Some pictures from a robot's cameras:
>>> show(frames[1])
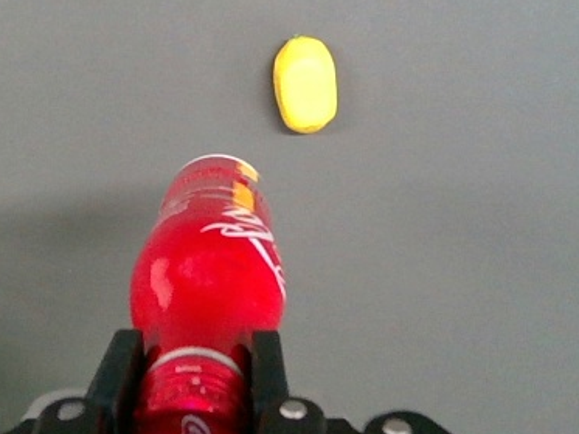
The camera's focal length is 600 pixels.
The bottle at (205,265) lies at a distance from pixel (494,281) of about fifty-one centimetres.
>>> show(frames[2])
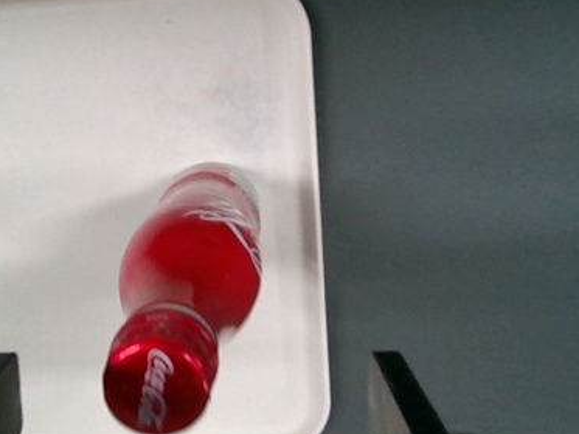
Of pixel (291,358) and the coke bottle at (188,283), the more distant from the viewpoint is pixel (291,358).
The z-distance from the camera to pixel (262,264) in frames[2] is thirty-three centimetres.
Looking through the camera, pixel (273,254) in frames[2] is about thirty-three centimetres away.
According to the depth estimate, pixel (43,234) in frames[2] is thirty-two centimetres from the camera.
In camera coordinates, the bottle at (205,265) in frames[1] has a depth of seventeen centimetres.
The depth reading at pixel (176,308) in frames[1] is sixteen centimetres.
